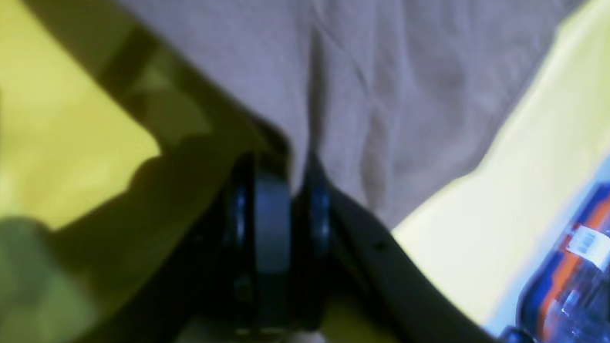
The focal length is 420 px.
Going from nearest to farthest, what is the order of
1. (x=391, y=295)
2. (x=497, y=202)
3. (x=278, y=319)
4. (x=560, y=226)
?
(x=391, y=295) → (x=278, y=319) → (x=497, y=202) → (x=560, y=226)

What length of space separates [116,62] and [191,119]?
2.5 centimetres

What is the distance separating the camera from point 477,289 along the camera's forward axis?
0.351 meters

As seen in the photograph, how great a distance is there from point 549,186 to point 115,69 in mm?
382

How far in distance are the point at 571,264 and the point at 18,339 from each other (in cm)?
49.9

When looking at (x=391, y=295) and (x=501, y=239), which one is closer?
(x=391, y=295)

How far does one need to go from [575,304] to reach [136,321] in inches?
21.21

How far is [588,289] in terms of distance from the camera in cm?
48.1

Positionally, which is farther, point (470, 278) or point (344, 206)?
point (470, 278)

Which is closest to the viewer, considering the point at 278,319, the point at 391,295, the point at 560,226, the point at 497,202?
the point at 391,295

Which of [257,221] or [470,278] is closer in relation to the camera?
[257,221]

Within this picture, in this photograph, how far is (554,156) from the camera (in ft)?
1.179

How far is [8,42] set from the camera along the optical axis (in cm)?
8.9

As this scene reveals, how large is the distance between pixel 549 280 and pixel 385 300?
18.31 inches

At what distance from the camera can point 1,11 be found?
0.289 feet

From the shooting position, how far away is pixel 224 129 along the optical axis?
0.415ft

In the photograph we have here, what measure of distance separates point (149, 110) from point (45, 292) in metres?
0.058

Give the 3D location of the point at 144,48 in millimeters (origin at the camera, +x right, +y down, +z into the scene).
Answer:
(-40, -30, 105)

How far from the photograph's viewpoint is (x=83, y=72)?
0.099m

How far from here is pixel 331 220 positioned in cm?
9.4

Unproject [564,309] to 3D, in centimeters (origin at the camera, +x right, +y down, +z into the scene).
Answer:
(28.0, 15.0, 46.2)

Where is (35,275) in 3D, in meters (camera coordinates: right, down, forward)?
(-0.073, 0.028, 0.109)

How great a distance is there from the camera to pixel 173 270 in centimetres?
7.5
